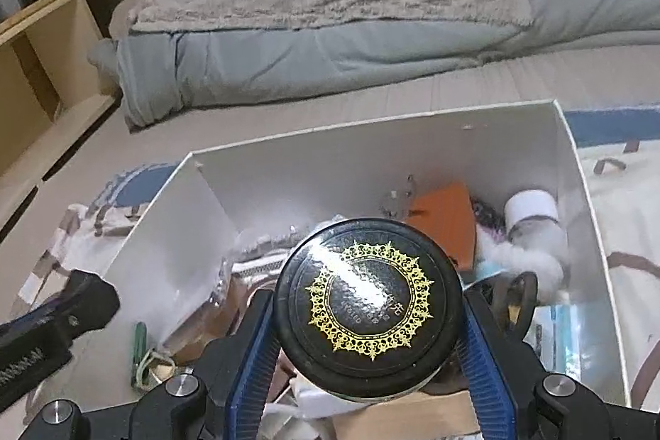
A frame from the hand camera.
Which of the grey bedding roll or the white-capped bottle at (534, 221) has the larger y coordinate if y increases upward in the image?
the grey bedding roll
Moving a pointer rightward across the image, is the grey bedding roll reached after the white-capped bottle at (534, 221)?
no
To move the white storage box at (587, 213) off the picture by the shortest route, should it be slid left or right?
right
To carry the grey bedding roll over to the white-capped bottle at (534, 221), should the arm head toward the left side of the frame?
no
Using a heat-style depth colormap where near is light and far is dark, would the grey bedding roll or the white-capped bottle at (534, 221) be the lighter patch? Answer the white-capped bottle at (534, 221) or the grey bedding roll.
the white-capped bottle
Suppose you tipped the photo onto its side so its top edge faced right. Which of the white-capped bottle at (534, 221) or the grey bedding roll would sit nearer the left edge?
the white-capped bottle
